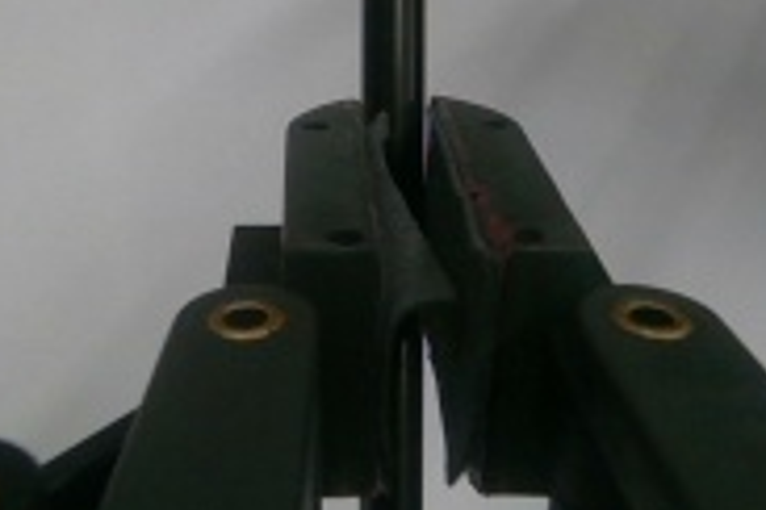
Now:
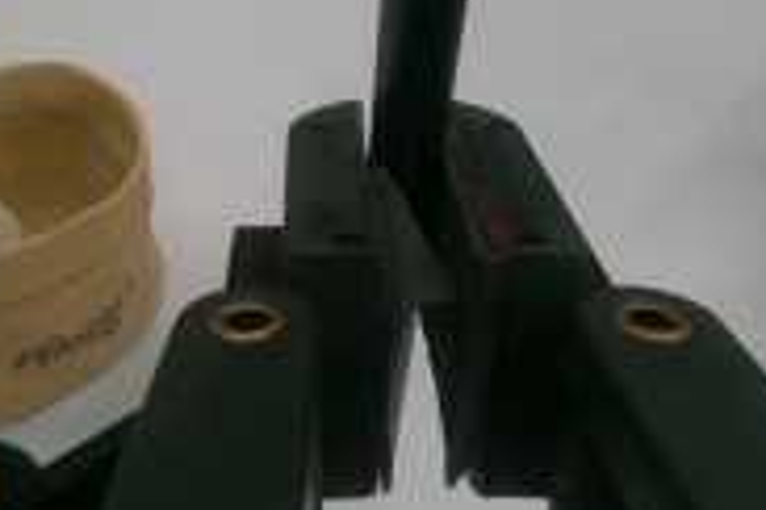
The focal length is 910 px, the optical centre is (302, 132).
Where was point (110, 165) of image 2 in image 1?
out of view
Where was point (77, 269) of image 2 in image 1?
out of view
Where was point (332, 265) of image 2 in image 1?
on the gripper
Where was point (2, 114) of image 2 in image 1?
out of view
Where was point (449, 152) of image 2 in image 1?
on the gripper
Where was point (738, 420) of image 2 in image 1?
on the gripper
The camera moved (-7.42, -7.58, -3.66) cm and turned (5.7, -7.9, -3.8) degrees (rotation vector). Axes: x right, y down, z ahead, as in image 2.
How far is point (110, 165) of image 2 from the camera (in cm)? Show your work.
Same point in image 1: out of view, so can't triangulate
Depth by eye ≈ 27.6 cm
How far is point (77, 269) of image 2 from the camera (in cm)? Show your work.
Same point in image 1: out of view, so can't triangulate
Depth by eye ≈ 23.6 cm
